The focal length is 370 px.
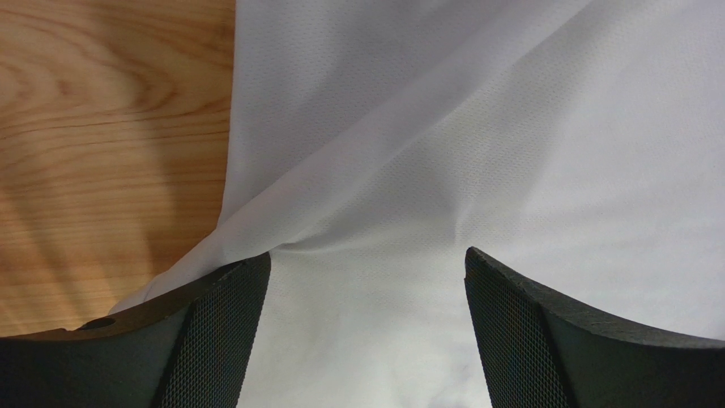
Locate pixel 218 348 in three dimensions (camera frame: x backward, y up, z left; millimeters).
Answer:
(-98, -38, 40)

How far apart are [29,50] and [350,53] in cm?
8.1

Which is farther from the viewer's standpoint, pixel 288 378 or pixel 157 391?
pixel 288 378

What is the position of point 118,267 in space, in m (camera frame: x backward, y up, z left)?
(-0.140, -0.023, 0.096)

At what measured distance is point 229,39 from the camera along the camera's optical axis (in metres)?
0.10

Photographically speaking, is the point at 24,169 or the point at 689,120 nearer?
the point at 24,169

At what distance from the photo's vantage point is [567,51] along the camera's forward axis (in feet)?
0.39

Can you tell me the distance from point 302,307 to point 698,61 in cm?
18.2

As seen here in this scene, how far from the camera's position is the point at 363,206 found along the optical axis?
0.14 m

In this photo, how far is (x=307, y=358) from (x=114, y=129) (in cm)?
13.9

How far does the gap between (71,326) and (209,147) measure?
11.0 centimetres

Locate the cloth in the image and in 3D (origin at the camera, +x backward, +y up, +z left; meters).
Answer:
(408, 170), at (-0.134, 0.014, -0.015)

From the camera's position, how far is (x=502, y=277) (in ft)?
0.35

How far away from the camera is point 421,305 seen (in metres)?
0.18

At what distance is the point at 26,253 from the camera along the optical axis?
0.13 m

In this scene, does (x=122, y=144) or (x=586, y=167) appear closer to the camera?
(x=122, y=144)

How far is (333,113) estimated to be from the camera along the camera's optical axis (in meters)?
0.12

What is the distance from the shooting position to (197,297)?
0.09m
